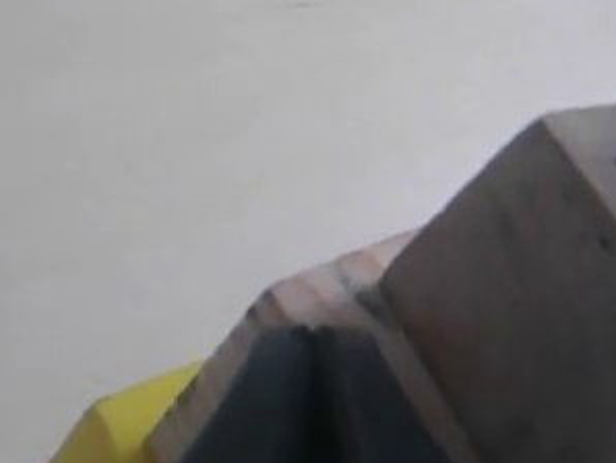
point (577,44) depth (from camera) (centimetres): 64.5
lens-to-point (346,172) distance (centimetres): 45.8
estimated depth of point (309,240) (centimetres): 42.1
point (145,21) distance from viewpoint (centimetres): 45.0
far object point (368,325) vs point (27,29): point (27,29)
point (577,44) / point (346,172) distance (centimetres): 26.0
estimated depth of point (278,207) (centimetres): 42.4
